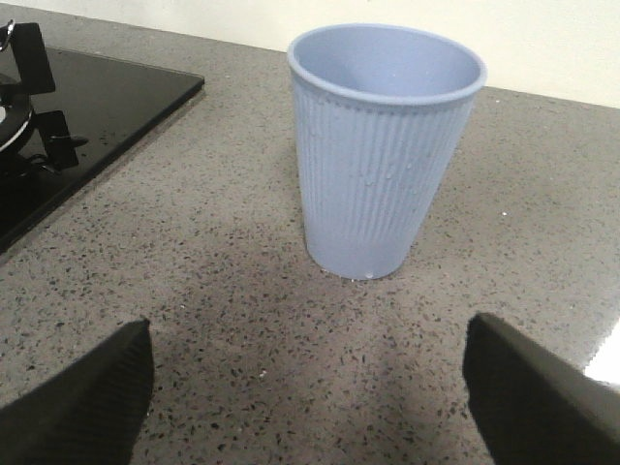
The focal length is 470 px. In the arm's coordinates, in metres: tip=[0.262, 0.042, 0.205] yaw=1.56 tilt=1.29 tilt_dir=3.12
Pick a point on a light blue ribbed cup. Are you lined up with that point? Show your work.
Light blue ribbed cup: at (390, 106)
Going straight down, the gripper lands: below the picture
Gap right in the picture ≈ 0.027 m
Gap up in the picture ≈ 0.081 m
Picture right, in the arm's axes = (cos(yaw), sin(yaw)) = (cos(1.56), sin(1.56)) = (0.011, 1.000)
Picture up, in the arm's axes = (-sin(yaw), cos(yaw)) = (-1.000, 0.011)
Move = gap right × picture right + gap up × picture up = 0.027 × (0.011, 1.000) + 0.081 × (-1.000, 0.011) = (-0.081, 0.028) m
New position = tip + move = (0.262, 0.042) + (-0.081, 0.028) = (0.181, 0.070) m
Length of the move = √((-0.081)² + 0.028²) = 0.086 m
Lined up (within 0.02 m)? 0.086 ≥ 0.02, so no
